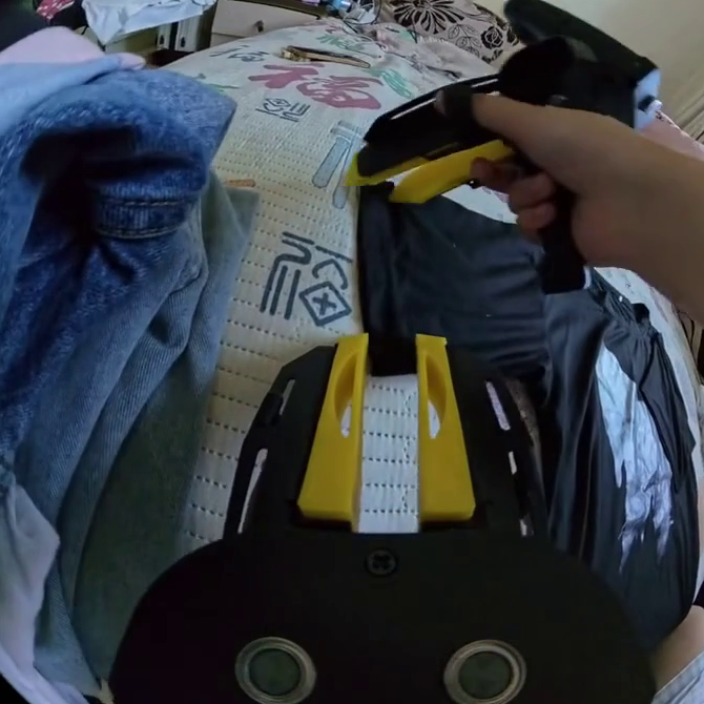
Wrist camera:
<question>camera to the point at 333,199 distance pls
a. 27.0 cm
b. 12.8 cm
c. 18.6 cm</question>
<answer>a. 27.0 cm</answer>
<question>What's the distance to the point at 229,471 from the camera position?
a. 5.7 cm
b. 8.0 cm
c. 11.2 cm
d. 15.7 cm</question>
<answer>d. 15.7 cm</answer>
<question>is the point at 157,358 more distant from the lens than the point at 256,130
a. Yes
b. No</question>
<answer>b. No</answer>
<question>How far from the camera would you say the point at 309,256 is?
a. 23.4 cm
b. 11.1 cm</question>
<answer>a. 23.4 cm</answer>
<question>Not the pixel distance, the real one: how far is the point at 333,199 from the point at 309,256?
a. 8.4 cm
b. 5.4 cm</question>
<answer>a. 8.4 cm</answer>
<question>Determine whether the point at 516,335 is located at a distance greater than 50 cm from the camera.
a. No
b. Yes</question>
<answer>a. No</answer>
